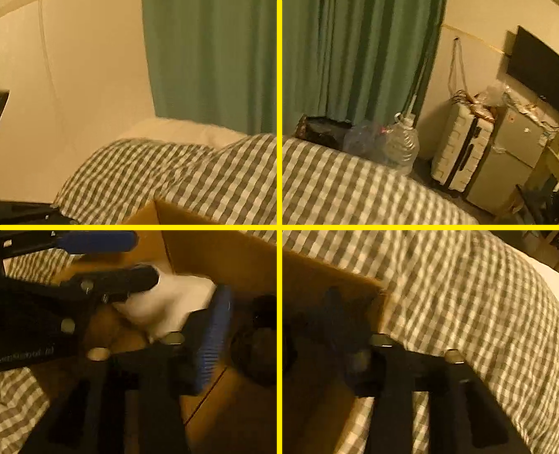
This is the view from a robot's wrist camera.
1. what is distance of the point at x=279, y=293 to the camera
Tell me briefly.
Roughly 8.5 in from the viewpoint.
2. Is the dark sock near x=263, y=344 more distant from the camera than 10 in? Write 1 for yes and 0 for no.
0
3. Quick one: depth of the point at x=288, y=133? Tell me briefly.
Maybe 70.7 in.
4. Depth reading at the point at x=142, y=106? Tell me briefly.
Close to 27.2 in.
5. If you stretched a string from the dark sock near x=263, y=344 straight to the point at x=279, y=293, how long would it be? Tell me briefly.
About 1.8 in.
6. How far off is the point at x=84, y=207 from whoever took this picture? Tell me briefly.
Approximately 15.2 in.
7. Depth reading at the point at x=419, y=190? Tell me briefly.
12.7 in or so.
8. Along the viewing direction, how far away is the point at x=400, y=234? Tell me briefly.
It's 11.5 in away.
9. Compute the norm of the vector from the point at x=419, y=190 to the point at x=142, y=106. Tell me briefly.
My estimate is 32.2 in.
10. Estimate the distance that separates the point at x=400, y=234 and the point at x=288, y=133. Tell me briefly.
Best guess: 65.2 in.
